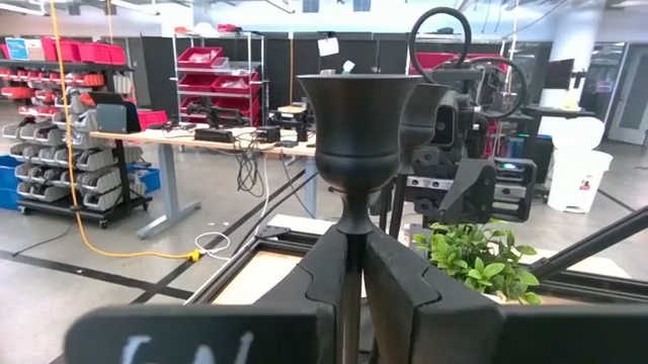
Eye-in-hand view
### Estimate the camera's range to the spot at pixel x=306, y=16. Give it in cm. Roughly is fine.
494 cm

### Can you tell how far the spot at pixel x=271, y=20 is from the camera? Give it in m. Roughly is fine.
4.99 m

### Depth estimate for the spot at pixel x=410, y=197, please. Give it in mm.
328 mm

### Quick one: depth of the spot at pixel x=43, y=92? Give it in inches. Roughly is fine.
98 in

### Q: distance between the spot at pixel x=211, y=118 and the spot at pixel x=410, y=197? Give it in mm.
2311 mm

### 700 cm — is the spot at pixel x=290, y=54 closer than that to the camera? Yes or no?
yes

